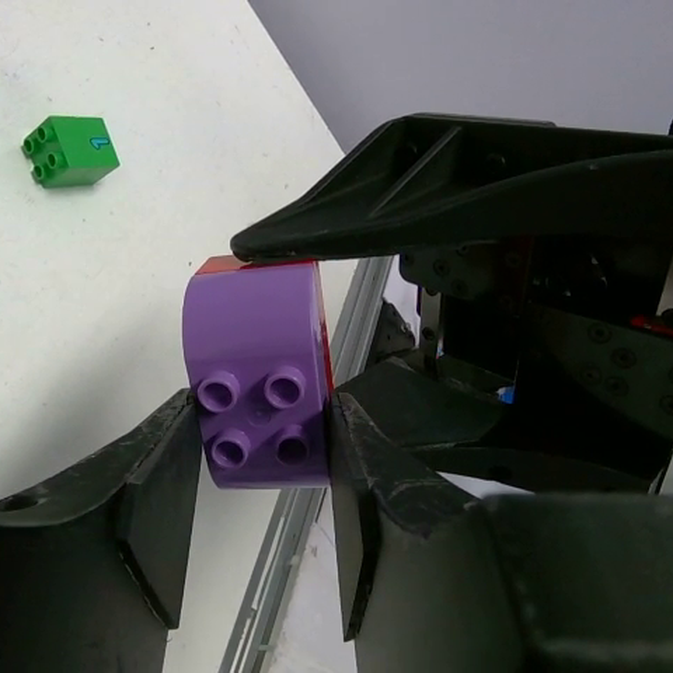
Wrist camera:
> Cutting the print down the middle and keeping only the right piece, would you still have most of the green cube at column 69, row 150?
no
> Under the convention that brightness falls off with distance from the lens in a depth image, which object shows up more dimly, the purple brick at column 257, row 356 or the green cube at column 69, row 150?
the green cube
> If an editor dragged the two together until they overlapped, respecting occlusion by depth, which of the purple brick at column 257, row 356 or the green cube at column 69, row 150 would stay fully visible?
the purple brick
> From the camera's view, which side of the green cube at column 69, row 150 should you push, left or right, to slide it toward the purple brick at column 257, row 356?
left
> If a horizontal line sweeps up the photo from its bottom edge, which would it touch first, the purple brick at column 257, row 356 or the green cube at column 69, row 150?
the purple brick
